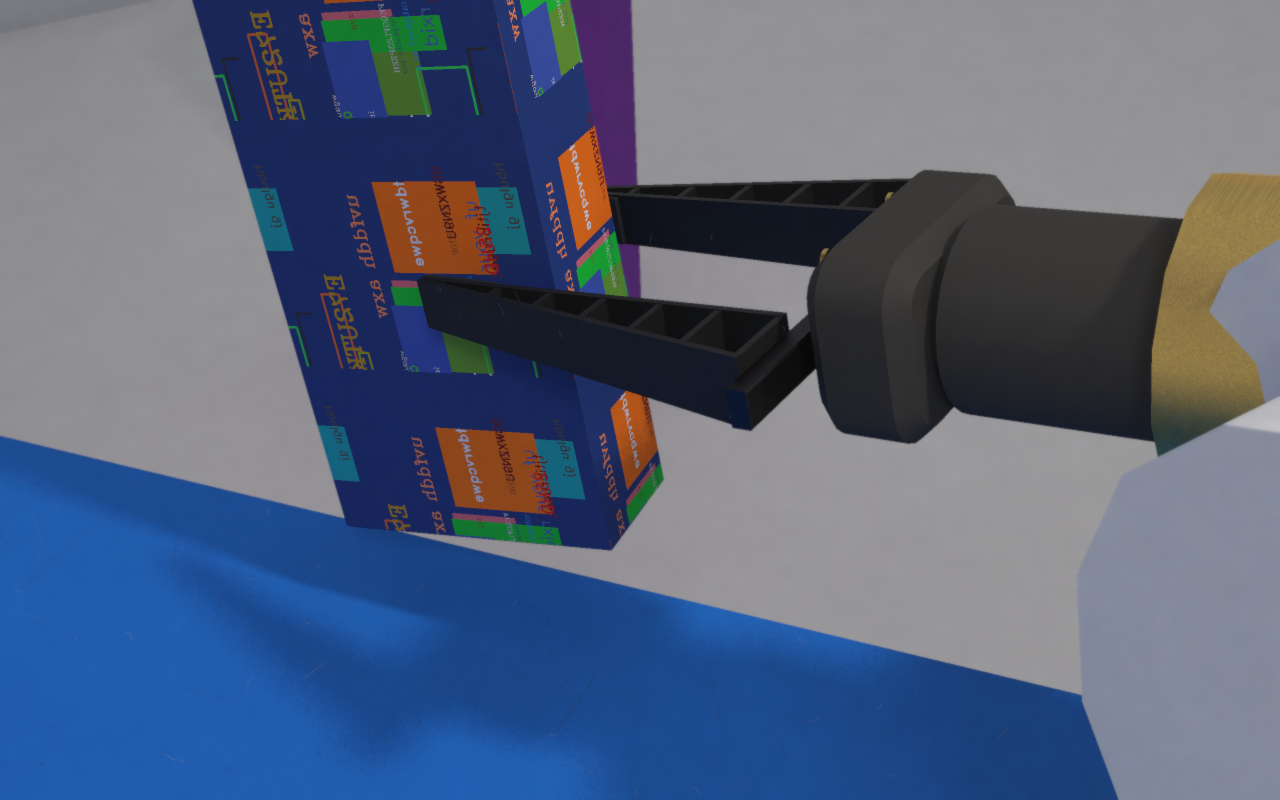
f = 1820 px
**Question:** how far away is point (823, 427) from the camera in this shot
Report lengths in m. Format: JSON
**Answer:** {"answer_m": 2.06}

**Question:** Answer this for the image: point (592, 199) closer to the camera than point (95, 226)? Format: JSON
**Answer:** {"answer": true}

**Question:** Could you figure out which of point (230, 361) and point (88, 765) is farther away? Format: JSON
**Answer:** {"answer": "point (230, 361)"}

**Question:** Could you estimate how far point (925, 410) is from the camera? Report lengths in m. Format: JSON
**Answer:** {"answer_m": 0.42}

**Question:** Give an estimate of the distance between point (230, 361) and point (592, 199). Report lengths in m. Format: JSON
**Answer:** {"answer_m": 1.75}

